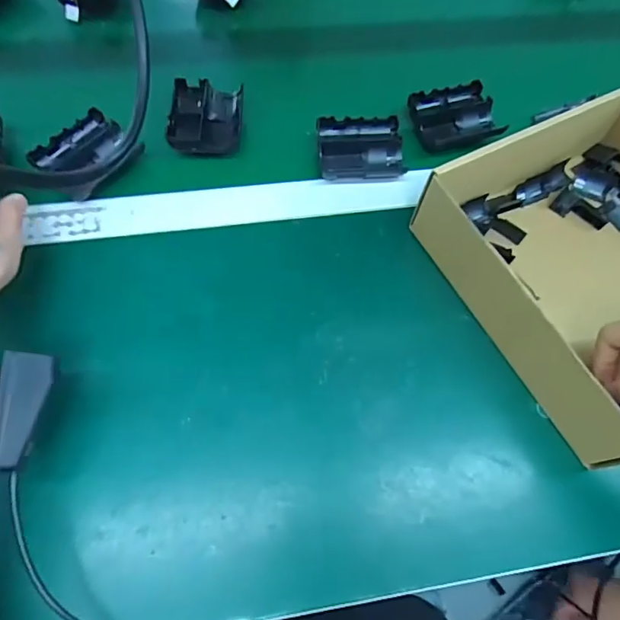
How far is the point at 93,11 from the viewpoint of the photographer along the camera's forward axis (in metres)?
0.530

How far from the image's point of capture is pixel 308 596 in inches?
11.99

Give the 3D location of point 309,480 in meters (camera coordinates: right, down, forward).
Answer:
(0.000, 0.119, 0.334)

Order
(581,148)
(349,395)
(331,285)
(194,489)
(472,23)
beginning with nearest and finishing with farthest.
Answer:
(194,489)
(349,395)
(331,285)
(581,148)
(472,23)

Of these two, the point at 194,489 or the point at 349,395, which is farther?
the point at 349,395

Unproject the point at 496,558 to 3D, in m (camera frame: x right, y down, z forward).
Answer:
(0.125, 0.166, 0.320)

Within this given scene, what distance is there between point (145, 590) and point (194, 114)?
0.386 meters

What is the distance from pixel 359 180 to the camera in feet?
1.439

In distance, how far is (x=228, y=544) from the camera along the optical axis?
312 millimetres

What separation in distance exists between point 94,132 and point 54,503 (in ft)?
1.016

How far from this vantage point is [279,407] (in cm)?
35.1

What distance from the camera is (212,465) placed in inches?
13.11

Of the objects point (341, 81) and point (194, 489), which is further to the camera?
point (341, 81)

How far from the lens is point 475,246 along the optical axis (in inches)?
13.82

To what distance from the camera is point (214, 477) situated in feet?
1.083

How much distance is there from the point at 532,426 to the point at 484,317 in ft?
0.289

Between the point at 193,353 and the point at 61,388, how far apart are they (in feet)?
0.311

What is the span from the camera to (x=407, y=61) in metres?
0.708

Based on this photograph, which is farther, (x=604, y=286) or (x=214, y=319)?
(x=604, y=286)

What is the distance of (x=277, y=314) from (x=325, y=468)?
0.400 ft

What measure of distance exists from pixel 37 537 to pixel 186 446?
10.5cm

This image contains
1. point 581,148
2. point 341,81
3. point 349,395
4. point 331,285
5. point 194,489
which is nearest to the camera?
point 194,489

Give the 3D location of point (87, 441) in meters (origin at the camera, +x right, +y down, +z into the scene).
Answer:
(-0.155, 0.092, 0.334)
